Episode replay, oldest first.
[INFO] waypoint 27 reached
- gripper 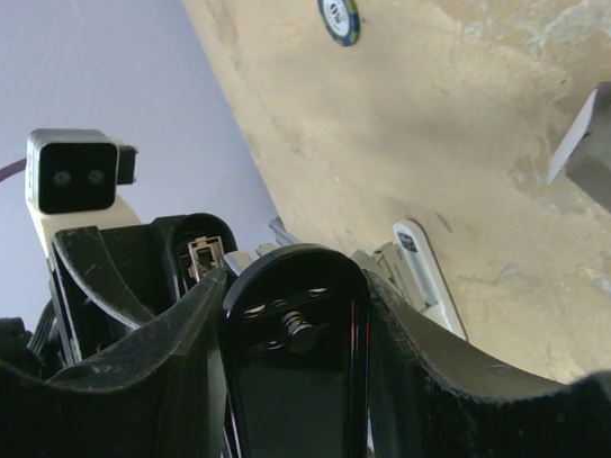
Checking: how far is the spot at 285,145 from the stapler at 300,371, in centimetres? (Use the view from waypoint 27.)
approx 41.3 cm

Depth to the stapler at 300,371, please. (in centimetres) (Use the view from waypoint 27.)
11.9 cm.

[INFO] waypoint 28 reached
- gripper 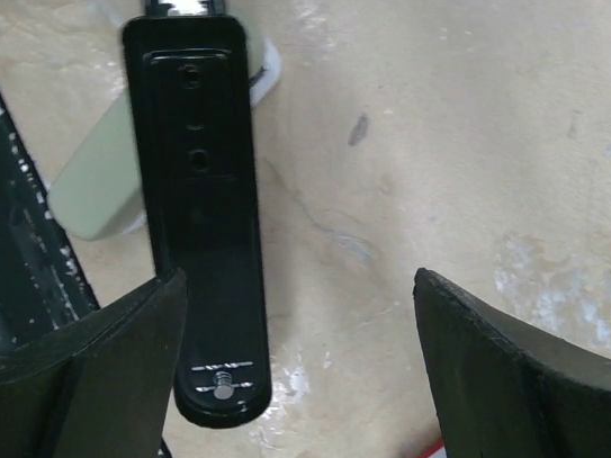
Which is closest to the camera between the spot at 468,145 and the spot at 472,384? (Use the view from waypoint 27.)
That would be the spot at 472,384.

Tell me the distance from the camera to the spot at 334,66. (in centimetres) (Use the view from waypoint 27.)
Looks like 32.1 cm.

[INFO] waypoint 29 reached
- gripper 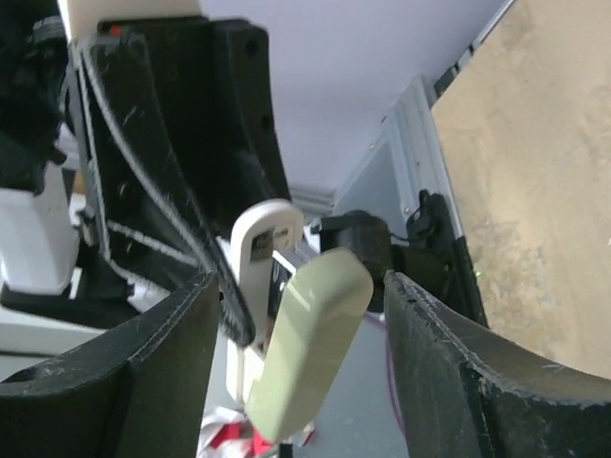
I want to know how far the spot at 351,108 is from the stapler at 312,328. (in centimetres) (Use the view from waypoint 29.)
About 59.6 cm apart.

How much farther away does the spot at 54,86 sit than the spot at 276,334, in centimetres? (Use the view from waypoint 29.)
By about 6.9 cm.

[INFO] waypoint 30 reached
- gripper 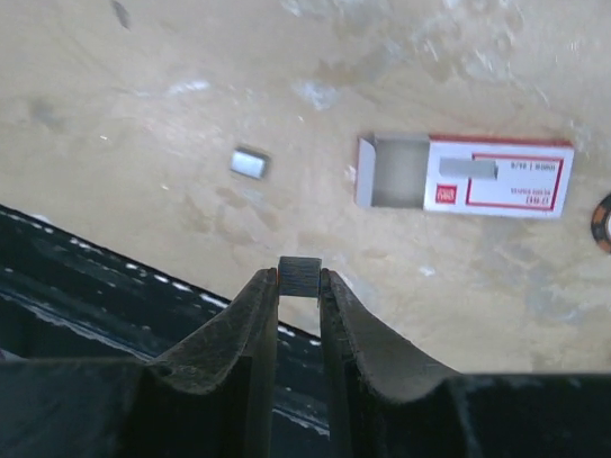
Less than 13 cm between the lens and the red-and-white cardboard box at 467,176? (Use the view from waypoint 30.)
No.

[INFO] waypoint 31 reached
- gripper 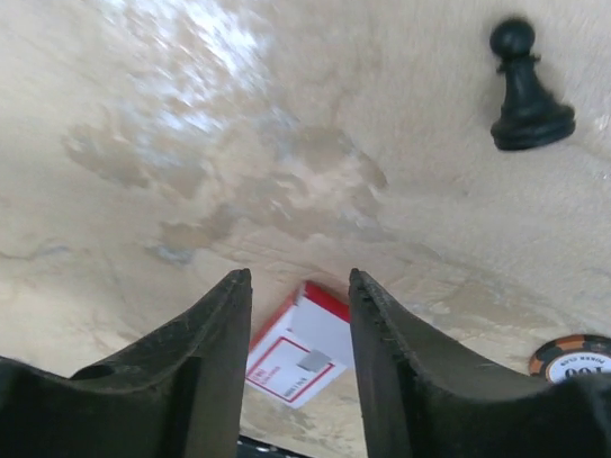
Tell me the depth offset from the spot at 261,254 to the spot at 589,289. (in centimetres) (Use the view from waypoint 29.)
The spot at 589,289 sits 18.8 cm further back.

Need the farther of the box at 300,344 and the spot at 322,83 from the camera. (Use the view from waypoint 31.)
Probably the box at 300,344.

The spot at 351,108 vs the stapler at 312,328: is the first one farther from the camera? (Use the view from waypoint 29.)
Yes.

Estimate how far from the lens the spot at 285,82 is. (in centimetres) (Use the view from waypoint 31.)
Roughly 15.3 cm.

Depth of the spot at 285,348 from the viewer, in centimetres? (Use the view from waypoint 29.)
Somewhere near 17.3 cm.

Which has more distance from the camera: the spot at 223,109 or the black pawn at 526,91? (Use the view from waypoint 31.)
The spot at 223,109 is deeper.

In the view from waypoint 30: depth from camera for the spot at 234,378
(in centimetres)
Looks like 7.1 cm.

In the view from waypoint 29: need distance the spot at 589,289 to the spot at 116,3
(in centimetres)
They're about 36.7 cm apart.

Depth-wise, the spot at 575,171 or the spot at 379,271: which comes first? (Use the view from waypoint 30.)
Closer: the spot at 575,171

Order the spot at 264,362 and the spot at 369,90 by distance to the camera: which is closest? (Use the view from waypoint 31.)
Going with the spot at 369,90.

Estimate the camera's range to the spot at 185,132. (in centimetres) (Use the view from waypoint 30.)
It's about 27.4 cm away.

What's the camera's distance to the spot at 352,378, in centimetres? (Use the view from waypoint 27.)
12.2 cm or so.

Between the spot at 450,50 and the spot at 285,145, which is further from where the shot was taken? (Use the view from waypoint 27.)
The spot at 285,145 lies farther out.

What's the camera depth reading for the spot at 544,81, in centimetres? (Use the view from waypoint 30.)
Close to 23.5 cm.

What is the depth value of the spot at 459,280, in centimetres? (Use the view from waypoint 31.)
18.5 cm.

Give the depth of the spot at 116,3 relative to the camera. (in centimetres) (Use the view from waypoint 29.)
That's 18.8 cm.

